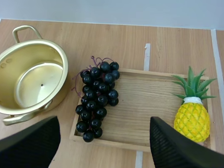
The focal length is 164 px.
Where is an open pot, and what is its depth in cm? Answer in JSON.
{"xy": [4, 73], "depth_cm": 35.0}
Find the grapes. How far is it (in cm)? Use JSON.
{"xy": [96, 99], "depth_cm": 31.0}
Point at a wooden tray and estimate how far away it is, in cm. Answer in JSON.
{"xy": [143, 102], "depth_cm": 34.2}
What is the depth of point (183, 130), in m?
0.27
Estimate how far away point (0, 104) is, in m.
0.30
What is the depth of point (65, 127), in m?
0.34
